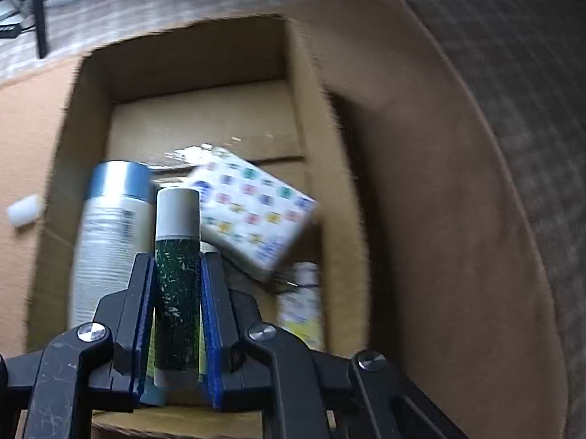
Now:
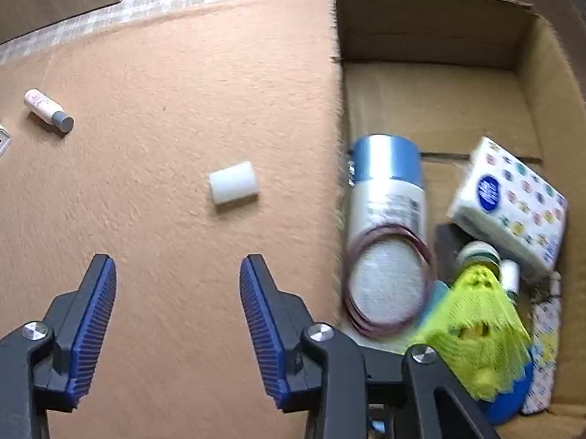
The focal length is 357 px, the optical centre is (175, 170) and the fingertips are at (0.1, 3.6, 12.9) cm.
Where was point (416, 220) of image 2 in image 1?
[128, 225]
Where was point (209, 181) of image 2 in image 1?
[8, 213]
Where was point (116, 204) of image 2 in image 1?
out of view
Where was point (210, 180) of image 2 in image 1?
[8, 212]
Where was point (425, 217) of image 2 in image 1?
[142, 223]
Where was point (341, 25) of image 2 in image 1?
[99, 77]
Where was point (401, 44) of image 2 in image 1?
[160, 79]
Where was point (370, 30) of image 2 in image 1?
[128, 74]
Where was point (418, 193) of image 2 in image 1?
[135, 204]
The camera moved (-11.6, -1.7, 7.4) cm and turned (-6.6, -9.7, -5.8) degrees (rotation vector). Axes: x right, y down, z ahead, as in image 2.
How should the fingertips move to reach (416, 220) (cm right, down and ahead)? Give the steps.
In image 1: (128, 225)
Lens distortion: too large to triangulate
Depth ~ 15.0 cm
Right of the camera ~ 12.3 cm
Down from the camera ~ 2.5 cm
From the fingertips = (right, down, depth) - fingertips = (12.3, 2.5, 15.0) - (0.1, 3.6, 12.9) = (12.2, -1.1, 2.1) cm
Is that point where the fingertips would close? no
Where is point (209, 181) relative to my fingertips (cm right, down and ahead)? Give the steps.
In image 1: (8, 213)
Lens distortion: too large to triangulate
Depth ~ 22.6 cm
Right of the camera = (x - centre x) * depth / focal length = (209 - 175) * 22.6 / 357 = 2.2 cm
Down from the camera = (y - centre y) * depth / focal length = (181 - 170) * 22.6 / 357 = 0.7 cm
From the fingertips = (right, down, depth) - fingertips = (2.2, 0.7, 22.6) - (0.1, 3.6, 12.9) = (2.1, -2.9, 9.7) cm
Is that point where the fingertips would close? no
